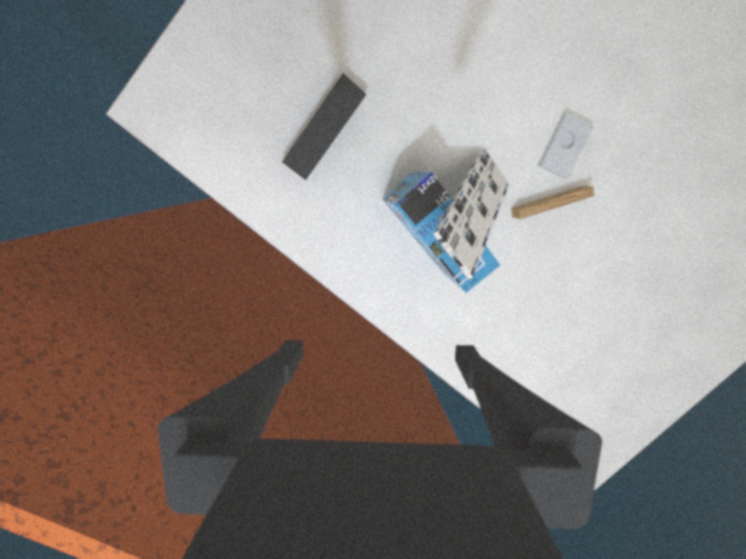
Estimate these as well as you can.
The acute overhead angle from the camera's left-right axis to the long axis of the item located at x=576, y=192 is 16 degrees.
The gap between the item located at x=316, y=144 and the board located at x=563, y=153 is 0.225 m.
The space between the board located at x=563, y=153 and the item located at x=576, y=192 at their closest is 0.017 m.
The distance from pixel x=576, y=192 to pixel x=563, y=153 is 0.050 m.
